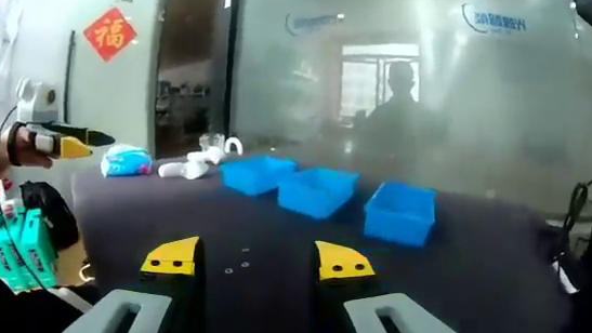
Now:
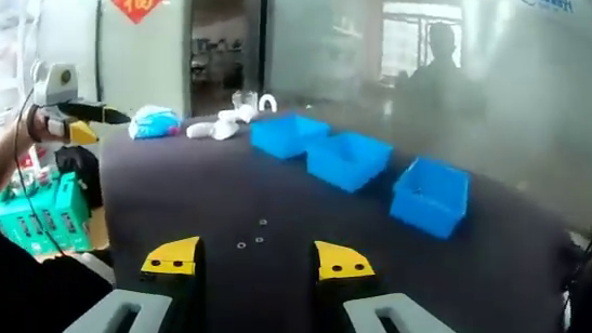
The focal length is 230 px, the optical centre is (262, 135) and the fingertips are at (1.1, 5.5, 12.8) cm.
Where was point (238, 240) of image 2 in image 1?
[225, 266]
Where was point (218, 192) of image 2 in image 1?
[197, 226]
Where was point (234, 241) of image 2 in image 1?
[222, 267]
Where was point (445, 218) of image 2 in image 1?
[417, 227]
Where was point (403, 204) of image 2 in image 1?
[375, 221]
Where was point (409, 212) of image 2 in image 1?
[382, 227]
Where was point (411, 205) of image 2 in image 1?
[383, 221]
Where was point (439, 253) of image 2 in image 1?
[417, 260]
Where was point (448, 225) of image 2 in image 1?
[421, 233]
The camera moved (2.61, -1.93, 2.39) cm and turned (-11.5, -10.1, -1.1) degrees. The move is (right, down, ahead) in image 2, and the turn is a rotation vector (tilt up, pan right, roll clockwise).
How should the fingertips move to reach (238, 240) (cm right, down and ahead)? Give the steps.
Same point in image 1: (225, 266)
Lens distortion: too large to triangulate
Estimated depth ≈ 25.9 cm
Right of the camera ≈ -2.9 cm
Down from the camera ≈ 12.9 cm
From the fingertips = (right, down, depth) - fingertips = (-2.9, 12.9, 25.9) - (1.1, 5.5, 12.8) = (-4.0, 7.4, 13.1) cm
Would closing now pinch that exact spot? no
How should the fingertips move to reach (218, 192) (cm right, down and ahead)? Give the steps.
Same point in image 1: (197, 226)
Lens distortion: too large to triangulate
Estimated depth ≈ 35.6 cm
Right of the camera ≈ -7.2 cm
Down from the camera ≈ 9.3 cm
From the fingertips = (right, down, depth) - fingertips = (-7.2, 9.3, 35.6) - (1.1, 5.5, 12.8) = (-8.3, 3.8, 22.8) cm
Would closing now pinch that exact spot? no
